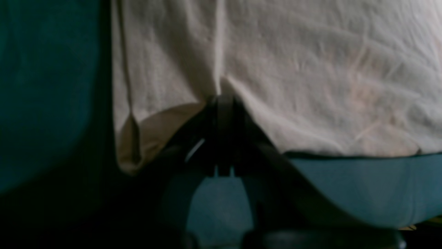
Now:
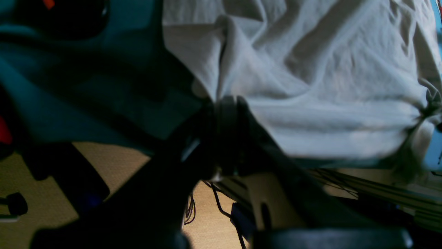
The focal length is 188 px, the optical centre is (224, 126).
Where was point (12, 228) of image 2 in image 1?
out of view
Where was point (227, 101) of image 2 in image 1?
on the gripper
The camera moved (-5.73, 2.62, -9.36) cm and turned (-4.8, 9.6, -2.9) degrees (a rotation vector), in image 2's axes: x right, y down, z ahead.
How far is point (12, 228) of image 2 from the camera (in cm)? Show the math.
Match in image 1: out of view, so can't triangulate
Depth by eye ≈ 65.6 cm
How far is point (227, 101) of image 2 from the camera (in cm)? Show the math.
Match in image 1: it moves with the camera, so can't triangulate
Depth by eye ≈ 11.1 cm
